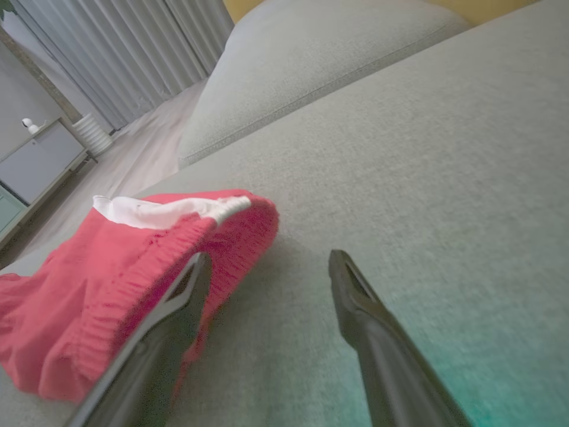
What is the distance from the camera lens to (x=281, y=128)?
304mm

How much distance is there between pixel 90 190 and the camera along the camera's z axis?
2.106 metres

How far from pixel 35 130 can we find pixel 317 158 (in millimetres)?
3108

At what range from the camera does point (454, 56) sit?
26.0cm

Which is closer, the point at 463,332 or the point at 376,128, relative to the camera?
the point at 463,332

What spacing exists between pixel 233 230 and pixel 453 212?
0.330 ft

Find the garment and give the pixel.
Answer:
(93,296)

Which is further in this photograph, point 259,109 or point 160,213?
point 259,109

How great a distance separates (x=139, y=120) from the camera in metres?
3.406

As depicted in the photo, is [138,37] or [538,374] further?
[138,37]

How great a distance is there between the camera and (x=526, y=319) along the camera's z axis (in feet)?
0.318

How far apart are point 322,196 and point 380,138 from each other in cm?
6.1

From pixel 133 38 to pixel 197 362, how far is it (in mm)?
3905

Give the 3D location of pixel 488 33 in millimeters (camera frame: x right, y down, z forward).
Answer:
(179, -158, 273)

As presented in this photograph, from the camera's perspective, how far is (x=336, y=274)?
0.094 m

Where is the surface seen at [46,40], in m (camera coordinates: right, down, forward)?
(-2.564, -1.883, 3.041)

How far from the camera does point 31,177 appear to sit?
2.034 m

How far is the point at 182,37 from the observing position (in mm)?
3163
